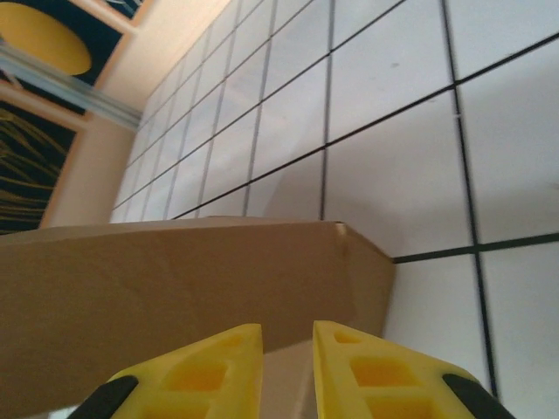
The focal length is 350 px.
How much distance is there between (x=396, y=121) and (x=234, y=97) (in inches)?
10.65

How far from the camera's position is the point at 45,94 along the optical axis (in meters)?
0.790

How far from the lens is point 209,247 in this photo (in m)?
0.126

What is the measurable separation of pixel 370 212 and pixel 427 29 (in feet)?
0.431

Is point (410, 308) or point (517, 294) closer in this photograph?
point (517, 294)

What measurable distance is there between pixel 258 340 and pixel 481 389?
0.148 ft

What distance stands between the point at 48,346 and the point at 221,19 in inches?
24.62

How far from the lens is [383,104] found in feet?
0.784

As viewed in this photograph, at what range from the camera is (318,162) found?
0.890ft

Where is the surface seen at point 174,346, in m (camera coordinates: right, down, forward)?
(-0.034, 0.043, 0.112)

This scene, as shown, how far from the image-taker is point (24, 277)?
9.5 centimetres

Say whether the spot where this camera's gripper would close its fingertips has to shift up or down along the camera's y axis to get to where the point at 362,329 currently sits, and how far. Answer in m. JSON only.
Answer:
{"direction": "down", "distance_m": 0.024}

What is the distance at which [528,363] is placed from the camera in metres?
0.133

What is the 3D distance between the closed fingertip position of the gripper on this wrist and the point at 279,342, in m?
0.042

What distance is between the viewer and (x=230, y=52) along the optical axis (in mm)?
506

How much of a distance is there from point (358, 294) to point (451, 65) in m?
0.149

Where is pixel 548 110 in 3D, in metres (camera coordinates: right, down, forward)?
(0.124, -0.048, 0.158)

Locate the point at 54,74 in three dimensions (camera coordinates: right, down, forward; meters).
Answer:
(-0.517, -0.319, 0.785)

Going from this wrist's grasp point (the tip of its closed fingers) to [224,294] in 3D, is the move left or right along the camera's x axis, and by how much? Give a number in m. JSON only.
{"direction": "left", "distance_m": 0.022}

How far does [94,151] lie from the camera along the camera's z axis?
83.3 centimetres

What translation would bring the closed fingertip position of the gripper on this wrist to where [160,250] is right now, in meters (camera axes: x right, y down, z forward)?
(-0.042, -0.022, 0.023)

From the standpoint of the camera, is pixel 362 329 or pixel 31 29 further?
pixel 31 29

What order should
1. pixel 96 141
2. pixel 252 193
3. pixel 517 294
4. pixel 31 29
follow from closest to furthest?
pixel 517 294 < pixel 252 193 < pixel 31 29 < pixel 96 141

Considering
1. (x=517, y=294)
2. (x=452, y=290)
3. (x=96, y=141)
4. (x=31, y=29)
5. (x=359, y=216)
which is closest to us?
(x=517, y=294)

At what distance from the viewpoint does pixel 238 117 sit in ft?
1.353

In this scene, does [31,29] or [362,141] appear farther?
[31,29]

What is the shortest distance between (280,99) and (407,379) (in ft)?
1.056
